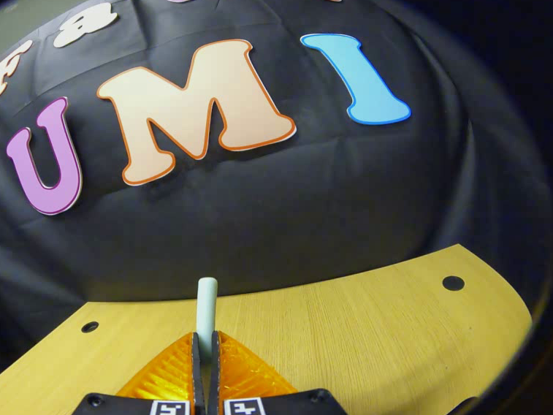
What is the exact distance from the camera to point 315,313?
15.76 inches

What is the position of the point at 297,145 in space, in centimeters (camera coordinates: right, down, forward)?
(4.8, -13.7, 45.0)

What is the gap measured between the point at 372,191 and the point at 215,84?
0.40 meters

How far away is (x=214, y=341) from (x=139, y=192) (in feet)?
1.43

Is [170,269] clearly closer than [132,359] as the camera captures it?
No

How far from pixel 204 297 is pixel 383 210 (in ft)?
1.51

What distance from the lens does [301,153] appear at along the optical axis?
1.488 ft

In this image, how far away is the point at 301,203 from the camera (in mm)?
474

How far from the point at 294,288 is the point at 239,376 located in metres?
0.44

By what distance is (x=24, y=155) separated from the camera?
312 millimetres

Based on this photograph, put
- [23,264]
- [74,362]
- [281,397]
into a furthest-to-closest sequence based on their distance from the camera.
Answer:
[23,264], [74,362], [281,397]

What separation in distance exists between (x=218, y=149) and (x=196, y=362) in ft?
1.38

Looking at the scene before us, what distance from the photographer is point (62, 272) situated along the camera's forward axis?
1.314 feet

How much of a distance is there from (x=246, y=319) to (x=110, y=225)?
0.39m

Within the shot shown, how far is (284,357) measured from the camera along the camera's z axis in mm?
295

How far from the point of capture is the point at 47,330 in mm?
346

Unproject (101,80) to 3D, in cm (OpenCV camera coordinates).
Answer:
(-36.0, -36.7, 35.6)

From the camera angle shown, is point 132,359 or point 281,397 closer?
point 281,397

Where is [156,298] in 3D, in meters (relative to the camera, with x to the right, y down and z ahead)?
(-0.295, 0.263, 0.495)

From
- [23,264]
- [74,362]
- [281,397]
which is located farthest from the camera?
[23,264]

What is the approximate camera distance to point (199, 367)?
3.19 inches

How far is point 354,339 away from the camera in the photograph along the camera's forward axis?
311 mm
